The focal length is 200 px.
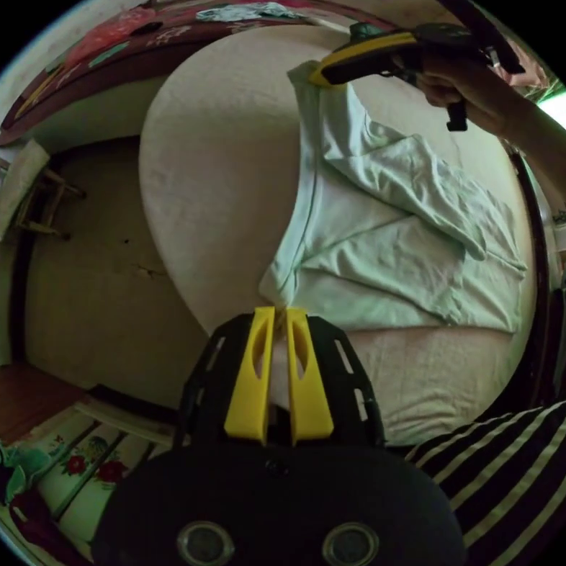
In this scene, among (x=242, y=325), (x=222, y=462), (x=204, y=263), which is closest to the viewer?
(x=222, y=462)

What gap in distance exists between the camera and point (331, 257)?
167mm

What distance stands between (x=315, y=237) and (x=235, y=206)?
0.074m

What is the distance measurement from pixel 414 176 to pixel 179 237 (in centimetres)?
26.5

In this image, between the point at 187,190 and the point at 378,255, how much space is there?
0.603 feet

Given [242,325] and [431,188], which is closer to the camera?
[242,325]

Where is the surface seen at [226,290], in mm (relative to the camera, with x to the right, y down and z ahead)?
(-46, 6, 162)

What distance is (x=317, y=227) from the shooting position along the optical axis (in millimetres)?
174

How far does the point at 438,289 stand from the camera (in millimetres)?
188

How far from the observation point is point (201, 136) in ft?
0.559

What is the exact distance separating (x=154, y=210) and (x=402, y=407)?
0.330 metres

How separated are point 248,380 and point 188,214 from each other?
0.150m

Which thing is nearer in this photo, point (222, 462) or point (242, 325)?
point (222, 462)

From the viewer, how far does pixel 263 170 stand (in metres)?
0.176

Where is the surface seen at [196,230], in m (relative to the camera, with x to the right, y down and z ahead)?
(-0.073, -0.047, 0.163)

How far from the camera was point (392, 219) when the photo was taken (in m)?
0.188

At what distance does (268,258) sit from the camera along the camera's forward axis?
0.554 ft

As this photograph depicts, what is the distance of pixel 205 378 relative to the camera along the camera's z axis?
7.2cm

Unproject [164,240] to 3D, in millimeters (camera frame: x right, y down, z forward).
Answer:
(-102, -39, 158)

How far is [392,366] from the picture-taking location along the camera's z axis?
0.180 m

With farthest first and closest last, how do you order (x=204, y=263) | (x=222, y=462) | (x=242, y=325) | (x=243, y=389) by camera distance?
(x=204, y=263)
(x=242, y=325)
(x=243, y=389)
(x=222, y=462)

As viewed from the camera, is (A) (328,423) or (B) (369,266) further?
(B) (369,266)

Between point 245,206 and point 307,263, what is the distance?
0.073 meters
